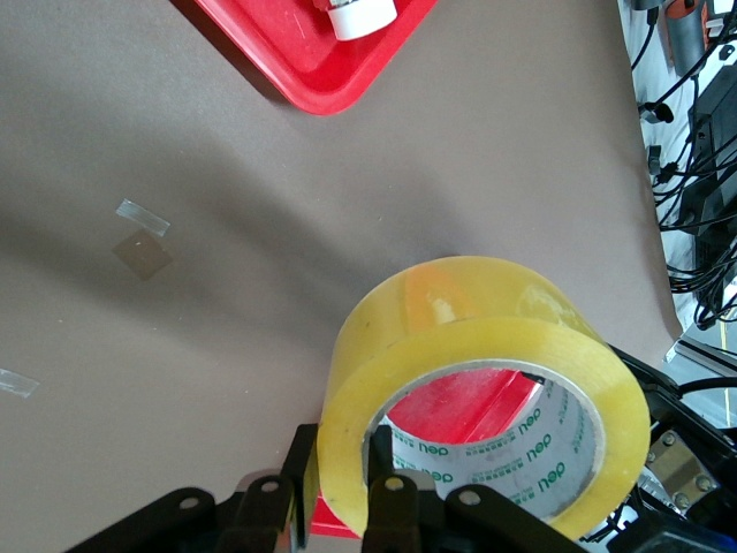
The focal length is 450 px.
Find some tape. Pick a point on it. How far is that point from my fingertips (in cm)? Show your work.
Where the fingertips would meet: at (344, 450), depth ~ 16.4 cm
Tape: at (454, 316), depth ~ 11.7 cm
Ahead = object depth - fingertip depth = 11.7 - 16.4 = -4.7 cm
Right of the fingertips ~ 3.2 cm
Down from the fingertips ~ -5.3 cm
Distance = sqrt(ahead**2 + right**2 + down**2) = sqrt((-4.7)**2 + 3.2**2 + (-5.3)**2) = 7.8 cm
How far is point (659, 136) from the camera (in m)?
0.589
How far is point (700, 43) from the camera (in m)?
0.532
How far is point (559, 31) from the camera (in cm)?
40.6
